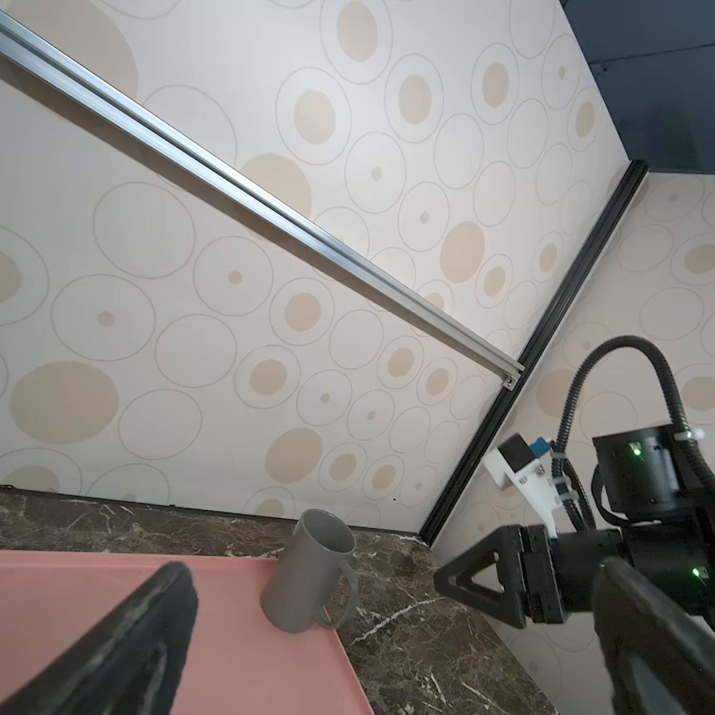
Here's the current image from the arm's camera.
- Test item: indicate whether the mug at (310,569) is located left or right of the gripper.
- I'm going with left.
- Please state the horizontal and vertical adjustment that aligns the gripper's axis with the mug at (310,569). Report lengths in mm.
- Go 94 millimeters to the left and 344 millimeters down.
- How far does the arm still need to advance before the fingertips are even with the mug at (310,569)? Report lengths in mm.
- 263 millimeters from the fingertips.
